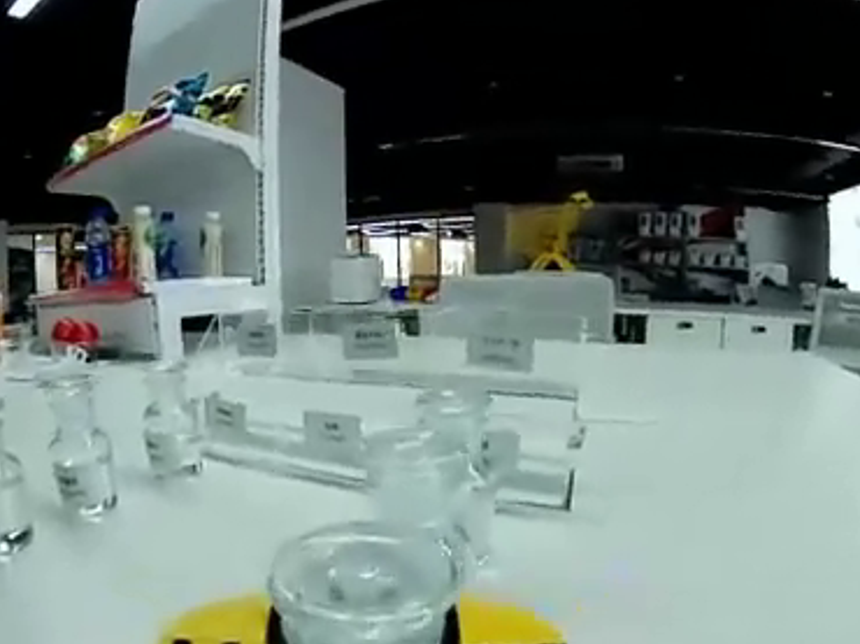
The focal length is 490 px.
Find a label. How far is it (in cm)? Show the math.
Pixel: (491, 349)
Opposite edges: (468, 352), (533, 352)
Size in the image = 533 − 468 = 65 px
Real size ≈ 4.8 cm
Distance from the camera = focal length × real size / size in the image = 490 × 4.8 / 65 = 36.2 cm
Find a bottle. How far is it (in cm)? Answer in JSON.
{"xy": [77, 447], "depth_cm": 28.4}
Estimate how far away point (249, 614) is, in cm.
8.8
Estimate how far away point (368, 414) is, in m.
0.359
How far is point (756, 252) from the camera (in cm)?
388.5
